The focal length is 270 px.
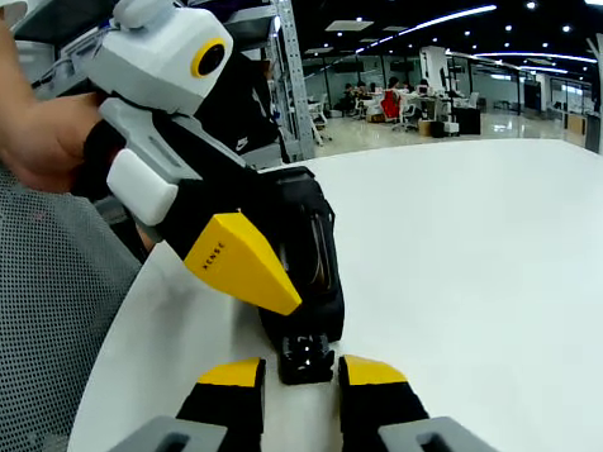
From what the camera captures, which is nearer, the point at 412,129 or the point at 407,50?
the point at 412,129

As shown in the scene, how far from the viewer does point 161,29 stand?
96mm

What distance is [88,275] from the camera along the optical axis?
189 millimetres

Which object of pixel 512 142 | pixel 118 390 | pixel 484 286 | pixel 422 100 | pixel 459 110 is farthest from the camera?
pixel 422 100

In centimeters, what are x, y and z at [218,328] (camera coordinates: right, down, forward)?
(-5.5, 6.8, 16.3)

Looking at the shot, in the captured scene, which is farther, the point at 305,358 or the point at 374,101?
the point at 374,101

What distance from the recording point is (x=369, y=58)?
5219 millimetres

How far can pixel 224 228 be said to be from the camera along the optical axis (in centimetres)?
9.8

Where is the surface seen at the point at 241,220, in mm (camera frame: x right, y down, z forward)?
(-25, -2, 110)

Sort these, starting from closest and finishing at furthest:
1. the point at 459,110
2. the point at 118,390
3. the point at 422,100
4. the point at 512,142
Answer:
1. the point at 118,390
2. the point at 512,142
3. the point at 459,110
4. the point at 422,100

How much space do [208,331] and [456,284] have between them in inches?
6.76

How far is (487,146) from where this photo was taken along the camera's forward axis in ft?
1.56

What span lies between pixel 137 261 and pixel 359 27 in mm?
5969

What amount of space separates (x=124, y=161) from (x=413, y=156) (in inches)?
18.21

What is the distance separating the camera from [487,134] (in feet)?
10.87

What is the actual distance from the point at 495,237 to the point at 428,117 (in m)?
4.39

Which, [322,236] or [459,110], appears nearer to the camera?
[322,236]

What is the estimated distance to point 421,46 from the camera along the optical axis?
468.6 centimetres

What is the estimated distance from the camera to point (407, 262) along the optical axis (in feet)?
0.63

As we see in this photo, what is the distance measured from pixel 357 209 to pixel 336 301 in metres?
0.17

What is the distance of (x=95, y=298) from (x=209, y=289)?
11.8cm

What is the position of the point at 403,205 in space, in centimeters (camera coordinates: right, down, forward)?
(11.2, -2.3, 27.9)

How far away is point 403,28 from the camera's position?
14.017 ft
